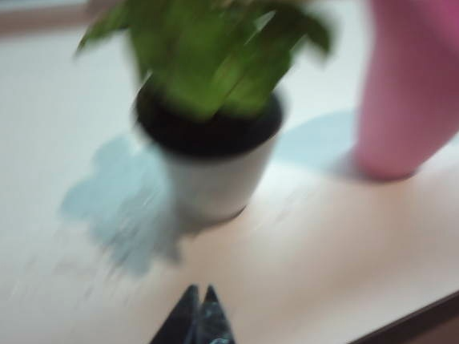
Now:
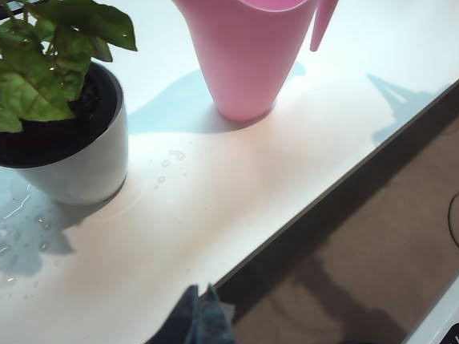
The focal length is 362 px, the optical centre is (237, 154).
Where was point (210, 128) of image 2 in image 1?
[343, 175]
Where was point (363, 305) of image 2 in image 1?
out of view
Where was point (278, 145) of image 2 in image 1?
[419, 214]
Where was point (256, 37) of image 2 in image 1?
[447, 86]
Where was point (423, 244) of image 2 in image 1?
out of view
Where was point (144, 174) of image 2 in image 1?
[266, 205]
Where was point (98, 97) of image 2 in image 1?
[256, 114]
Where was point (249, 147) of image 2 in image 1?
[384, 207]
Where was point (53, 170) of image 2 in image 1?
[200, 174]
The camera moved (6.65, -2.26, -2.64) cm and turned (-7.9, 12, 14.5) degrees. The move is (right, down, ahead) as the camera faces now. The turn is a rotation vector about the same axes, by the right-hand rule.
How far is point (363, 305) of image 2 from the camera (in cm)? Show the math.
Match in image 1: out of view, so can't triangulate
Depth ≈ 104.9 cm
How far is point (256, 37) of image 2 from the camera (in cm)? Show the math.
Match in image 1: (447, 86)
Lens distortion: small
Corrected for the turn = (447, 86) rotated by (7.9, -12, -14.5) degrees = (335, 2)
Disparity in x = 335 − 256 = 79 px
Pixels from centre = 335 − 237 = 98 px
Depth = (focal length × move right − pixels from centre × move ahead) / disparity = (362 × 6.65 − 98 × (-2.64)) / 79 = (2407.3 − (-258.72)) / 79 = 2666.02 / 79 = 33.7 cm
